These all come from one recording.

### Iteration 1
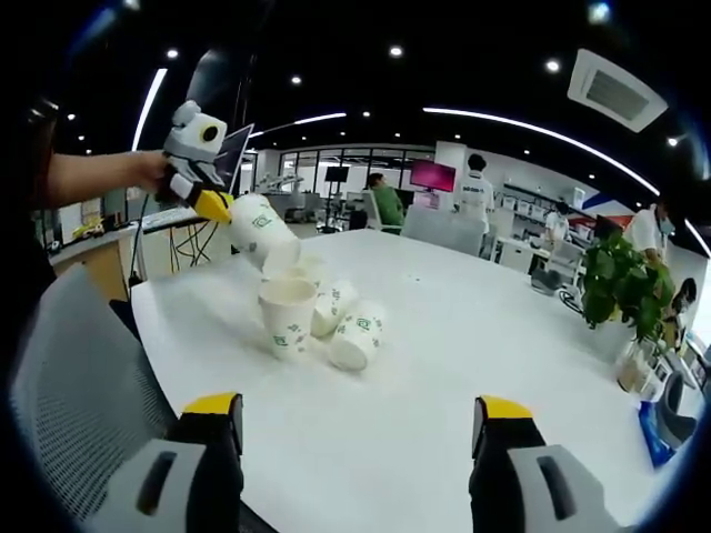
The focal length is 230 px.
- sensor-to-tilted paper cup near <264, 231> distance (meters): 0.222
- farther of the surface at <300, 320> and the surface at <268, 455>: surface at <300, 320>
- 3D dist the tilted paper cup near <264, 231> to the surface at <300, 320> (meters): 0.108

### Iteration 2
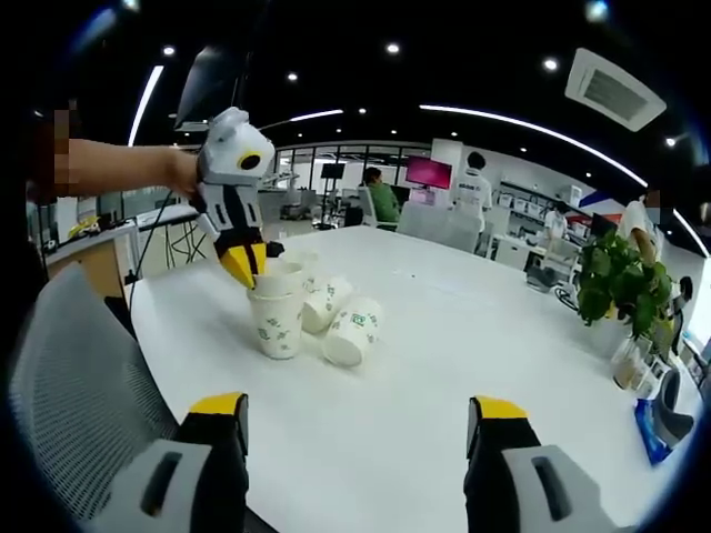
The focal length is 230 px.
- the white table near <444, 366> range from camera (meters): 0.298
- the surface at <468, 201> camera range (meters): 2.089
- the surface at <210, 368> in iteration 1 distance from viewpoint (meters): 0.238
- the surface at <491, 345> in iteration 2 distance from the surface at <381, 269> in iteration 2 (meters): 0.376
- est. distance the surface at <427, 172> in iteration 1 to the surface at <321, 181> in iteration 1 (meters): 3.016
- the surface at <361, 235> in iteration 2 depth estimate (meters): 1.073
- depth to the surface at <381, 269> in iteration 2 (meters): 0.657
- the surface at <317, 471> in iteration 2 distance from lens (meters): 0.149
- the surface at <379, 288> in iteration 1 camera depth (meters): 0.547
